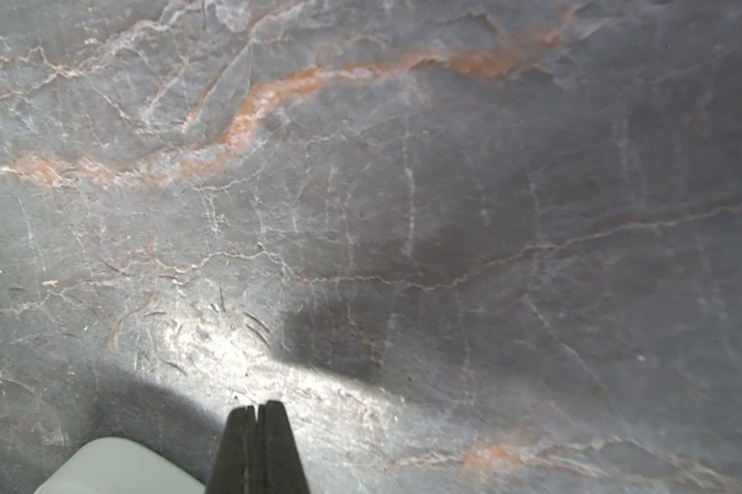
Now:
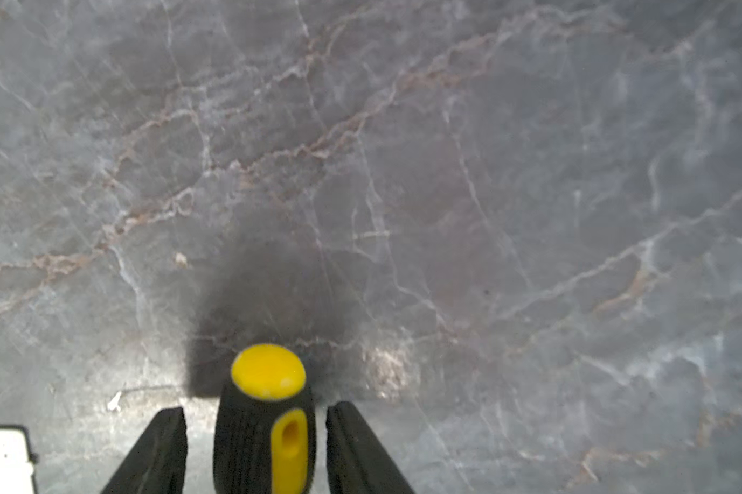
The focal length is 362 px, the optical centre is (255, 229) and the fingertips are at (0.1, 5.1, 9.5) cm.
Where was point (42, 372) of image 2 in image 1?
out of view
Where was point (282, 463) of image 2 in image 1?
out of view
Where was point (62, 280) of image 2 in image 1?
[689, 488]
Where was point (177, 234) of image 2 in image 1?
out of view
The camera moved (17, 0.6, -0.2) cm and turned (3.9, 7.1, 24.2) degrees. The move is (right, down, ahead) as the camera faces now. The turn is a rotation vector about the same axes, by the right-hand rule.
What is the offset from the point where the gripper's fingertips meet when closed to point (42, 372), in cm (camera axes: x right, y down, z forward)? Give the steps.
In image 1: out of view, so can't triangulate
Depth ≈ 11.0 cm
Right of the camera ≈ -6.5 cm
Down from the camera ≈ 4.1 cm
From the fingertips = (right, down, depth) - fingertips = (-6.5, 4.1, 11.0) - (0.1, 5.1, 9.5) = (-6.6, -1.0, 1.5) cm
Between the fingers? no
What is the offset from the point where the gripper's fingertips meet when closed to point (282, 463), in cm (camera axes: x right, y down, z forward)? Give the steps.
In image 1: out of view, so can't triangulate
Depth ≈ 8.2 cm
Right of the camera ≈ 0.6 cm
Down from the camera ≈ 4.9 cm
From the fingertips = (right, down, depth) - fingertips = (0.6, 4.9, 8.2) - (0.1, 5.1, 9.5) = (0.5, -0.2, -1.3) cm
Between the fingers? yes
